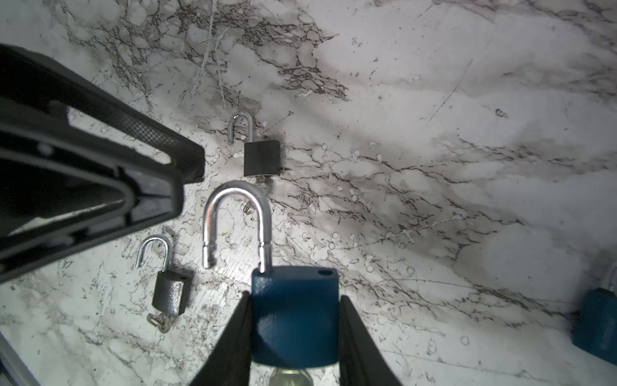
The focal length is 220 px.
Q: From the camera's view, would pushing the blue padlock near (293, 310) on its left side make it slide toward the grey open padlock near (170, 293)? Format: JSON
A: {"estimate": "no"}
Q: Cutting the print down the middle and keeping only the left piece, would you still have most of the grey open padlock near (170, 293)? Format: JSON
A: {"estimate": "yes"}
